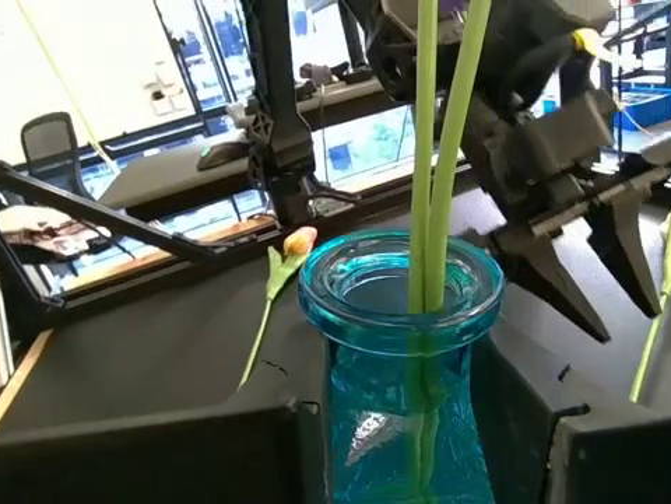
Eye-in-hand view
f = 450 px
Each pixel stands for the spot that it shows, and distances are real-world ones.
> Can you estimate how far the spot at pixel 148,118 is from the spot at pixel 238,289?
Approx. 2.821 m
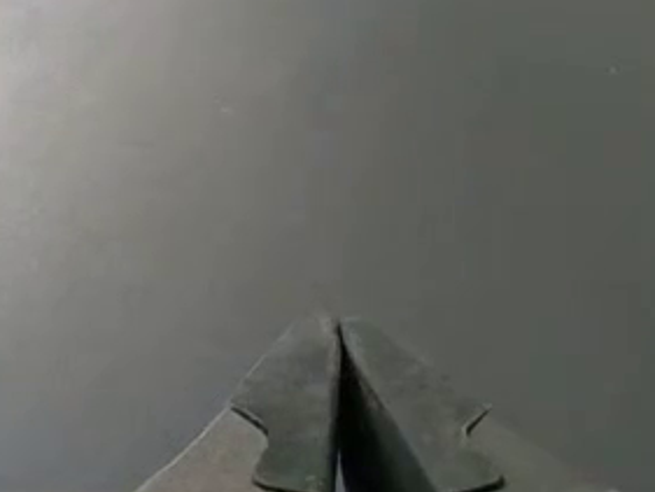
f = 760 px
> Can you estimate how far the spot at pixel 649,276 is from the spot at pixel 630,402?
Approx. 0.042 m
